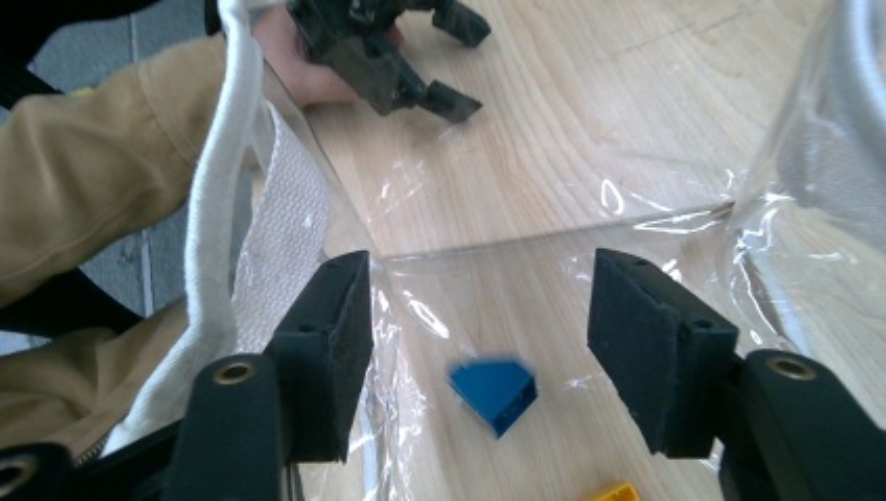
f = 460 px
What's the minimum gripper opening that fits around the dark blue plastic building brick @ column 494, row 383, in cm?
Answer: 3.7 centimeters.
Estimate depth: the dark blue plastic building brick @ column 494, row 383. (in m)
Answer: 0.259 meters.
